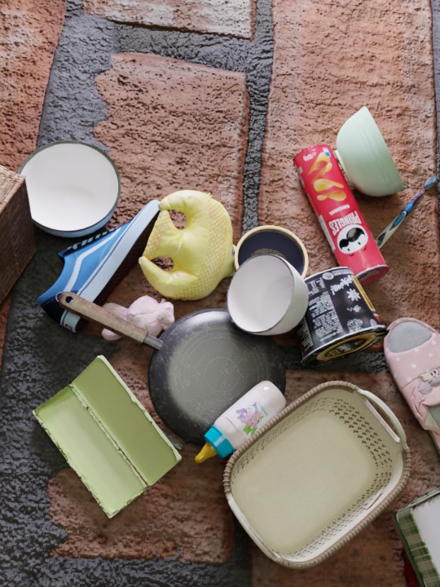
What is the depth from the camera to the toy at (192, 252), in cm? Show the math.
Edge pixels: (186, 189), (186, 300)
Physical size parallel to the image plane ≈ 16.8 cm
Apparent size = 300 - 189 = 111 px
Focal length ≈ 750 px
Distance from the camera = focal length × physical size / apparent size = 750 × 16.8 / 111 = 113.5 cm
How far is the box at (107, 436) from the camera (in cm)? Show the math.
Edge pixels: (65, 387), (146, 489)
Physical size parallel to the image plane ≈ 18.2 cm
Apparent size = √((146 - 65)² + (489 - 387)²) = 130 px
Distance from the camera = focal length × physical size / apparent size = 750 × 18.2 / 130 = 105.0 cm
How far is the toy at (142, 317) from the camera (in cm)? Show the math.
Edge pixels: (102, 329), (174, 321)
Physical size parallel to the image plane ≈ 10.7 cm
Apparent size = √((174 - 102)² + (329 - 321)²) = 72 px
Distance from the camera = focal length × physical size / apparent size = 750 × 10.7 / 72 = 111.5 cm
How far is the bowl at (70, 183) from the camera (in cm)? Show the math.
Edge pixels: (19, 173), (117, 173)
Physical size parallel to the image plane ≈ 15.0 cm
Apparent size = 117 - 19 = 98 px
Distance from the camera = focal length × physical size / apparent size = 750 × 15.0 / 98 = 114.8 cm
